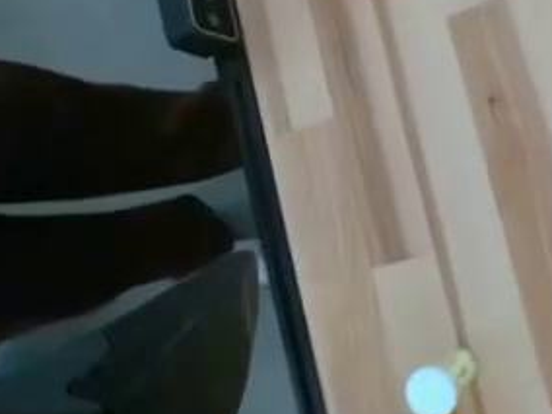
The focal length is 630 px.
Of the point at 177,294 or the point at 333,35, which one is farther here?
the point at 333,35

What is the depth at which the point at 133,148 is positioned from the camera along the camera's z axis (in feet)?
3.058

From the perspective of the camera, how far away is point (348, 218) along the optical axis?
0.408 m

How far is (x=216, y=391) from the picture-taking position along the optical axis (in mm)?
91

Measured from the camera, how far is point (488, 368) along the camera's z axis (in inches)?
14.21

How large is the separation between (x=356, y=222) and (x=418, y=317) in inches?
2.81

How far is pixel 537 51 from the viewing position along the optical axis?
34.3cm

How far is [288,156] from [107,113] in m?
0.531

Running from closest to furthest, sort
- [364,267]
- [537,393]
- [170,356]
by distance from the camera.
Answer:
[170,356] → [537,393] → [364,267]

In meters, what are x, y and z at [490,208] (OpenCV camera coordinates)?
(0.127, 0.001, 0.358)

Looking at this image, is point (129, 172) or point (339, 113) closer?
point (339, 113)

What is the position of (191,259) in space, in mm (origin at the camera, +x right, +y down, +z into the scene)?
(-142, 90, 1150)

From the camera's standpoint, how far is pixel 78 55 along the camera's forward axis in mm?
1715

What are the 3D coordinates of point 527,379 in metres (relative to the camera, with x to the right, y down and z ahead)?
(0.144, 0.099, 0.349)

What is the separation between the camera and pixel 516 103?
1.147ft

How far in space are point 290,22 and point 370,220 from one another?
0.483ft

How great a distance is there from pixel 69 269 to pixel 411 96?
2.060 feet

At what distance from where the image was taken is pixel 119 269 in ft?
3.194

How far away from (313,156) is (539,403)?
0.672 ft

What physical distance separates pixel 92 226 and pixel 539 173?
0.741m

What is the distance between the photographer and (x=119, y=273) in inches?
38.39

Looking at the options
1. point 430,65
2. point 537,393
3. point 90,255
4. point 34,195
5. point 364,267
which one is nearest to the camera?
point 537,393

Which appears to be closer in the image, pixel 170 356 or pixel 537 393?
pixel 170 356
